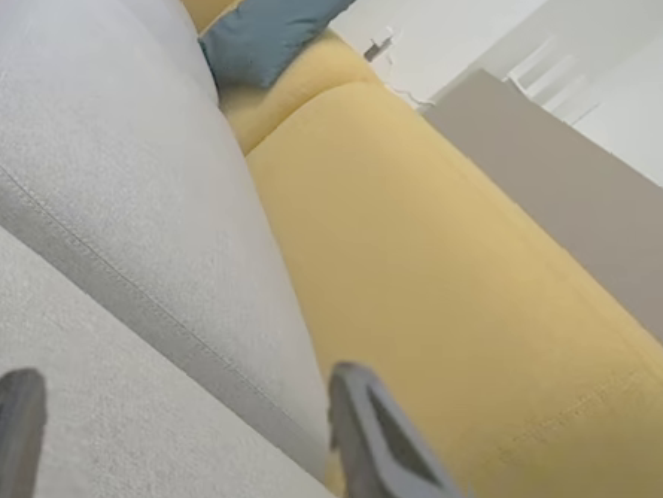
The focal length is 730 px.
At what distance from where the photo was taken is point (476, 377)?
873 mm

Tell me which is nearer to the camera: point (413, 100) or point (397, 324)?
point (397, 324)

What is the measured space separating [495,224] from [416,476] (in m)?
1.031

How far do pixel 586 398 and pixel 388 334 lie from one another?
27.4 cm

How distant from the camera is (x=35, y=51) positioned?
0.835m

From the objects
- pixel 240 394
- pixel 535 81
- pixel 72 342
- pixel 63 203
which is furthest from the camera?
pixel 535 81

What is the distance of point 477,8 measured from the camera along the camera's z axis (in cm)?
225.8

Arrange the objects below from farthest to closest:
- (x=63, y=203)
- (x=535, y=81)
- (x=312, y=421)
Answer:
(x=535, y=81) > (x=312, y=421) > (x=63, y=203)

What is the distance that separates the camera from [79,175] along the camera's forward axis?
65.8 centimetres

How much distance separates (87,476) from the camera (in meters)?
0.315

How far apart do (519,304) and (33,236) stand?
0.583 metres

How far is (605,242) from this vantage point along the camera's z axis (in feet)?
4.396

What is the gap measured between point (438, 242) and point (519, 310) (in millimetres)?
208

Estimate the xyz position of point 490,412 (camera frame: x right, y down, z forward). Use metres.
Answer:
(0.172, 0.181, 0.835)

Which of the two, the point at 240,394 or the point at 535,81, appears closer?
the point at 240,394

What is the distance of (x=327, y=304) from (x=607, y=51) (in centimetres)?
136.3

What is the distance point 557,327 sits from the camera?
0.877m

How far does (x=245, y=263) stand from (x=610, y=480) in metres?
0.472

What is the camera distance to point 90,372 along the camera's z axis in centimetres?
38.8

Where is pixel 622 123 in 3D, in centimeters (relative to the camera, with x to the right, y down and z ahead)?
(69.7, -30.1, 199.1)

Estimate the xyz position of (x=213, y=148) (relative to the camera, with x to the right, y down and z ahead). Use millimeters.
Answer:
(-198, -169, 1233)

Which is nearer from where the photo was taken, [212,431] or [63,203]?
[212,431]

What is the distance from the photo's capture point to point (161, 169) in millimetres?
845
